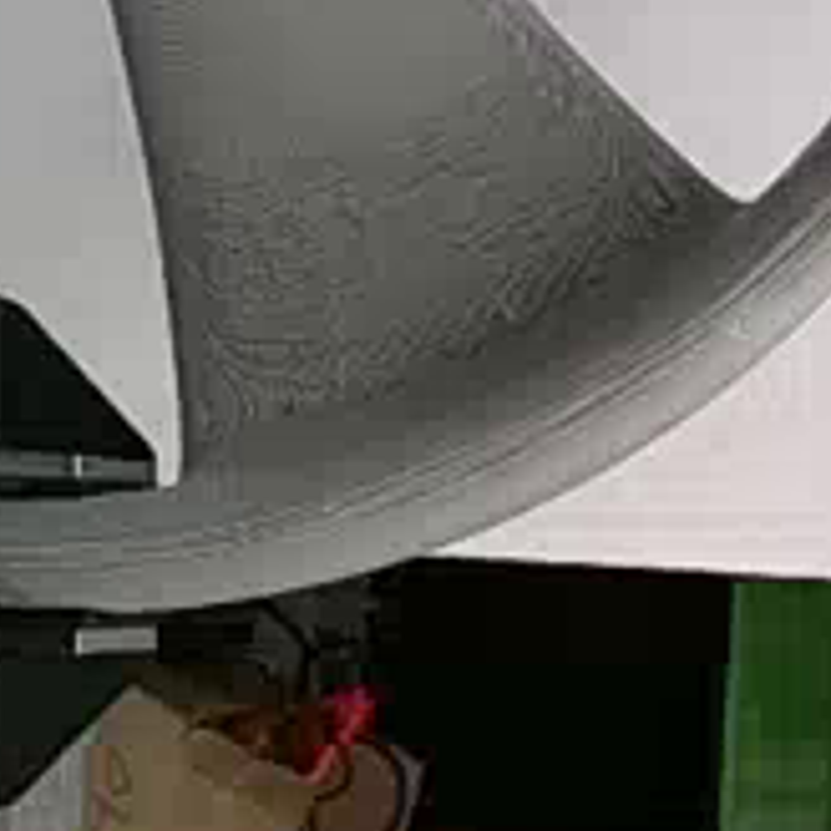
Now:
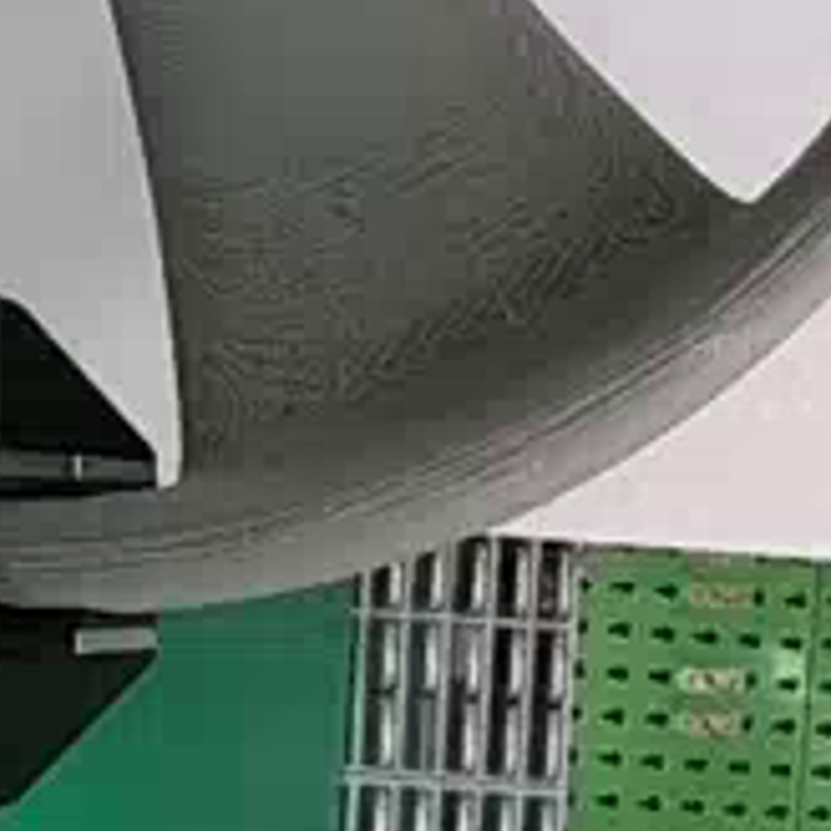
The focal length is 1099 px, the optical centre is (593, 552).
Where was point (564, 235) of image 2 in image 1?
moved
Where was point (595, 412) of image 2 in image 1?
moved
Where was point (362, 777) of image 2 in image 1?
out of view
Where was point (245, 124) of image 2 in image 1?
moved
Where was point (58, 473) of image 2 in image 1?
on the gripper
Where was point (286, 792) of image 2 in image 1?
out of view
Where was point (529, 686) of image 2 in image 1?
out of view
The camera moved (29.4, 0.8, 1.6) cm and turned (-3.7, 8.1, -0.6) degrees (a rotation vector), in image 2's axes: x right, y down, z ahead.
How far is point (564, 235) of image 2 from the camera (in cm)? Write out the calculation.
In image 1: it moved, so can't triangulate
Depth ~ 14.6 cm
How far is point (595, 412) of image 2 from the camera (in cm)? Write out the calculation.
In image 1: it moved, so can't triangulate
Depth ~ 12.6 cm
